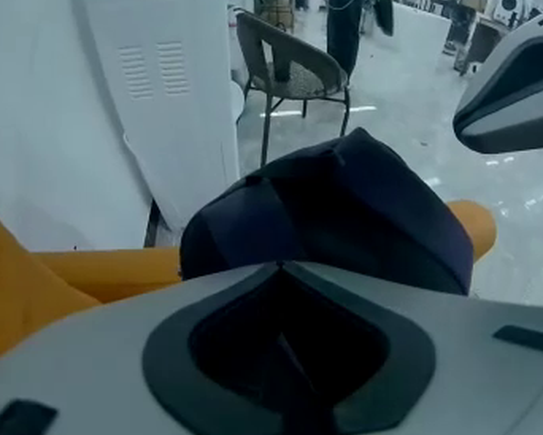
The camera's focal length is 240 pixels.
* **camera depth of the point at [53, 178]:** 32.4 centimeters
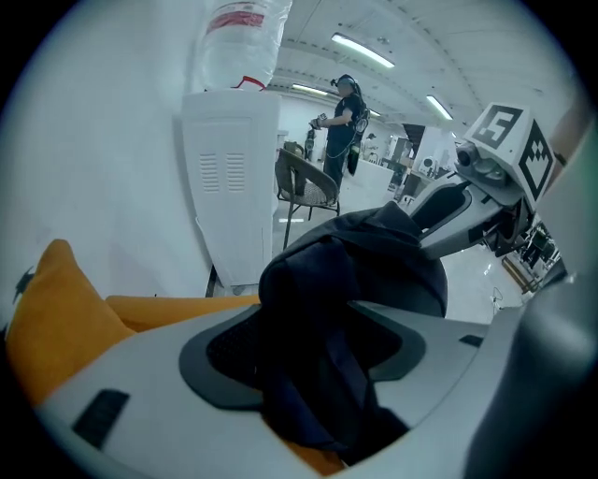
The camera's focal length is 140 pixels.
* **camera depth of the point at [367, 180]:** 317.4 centimeters
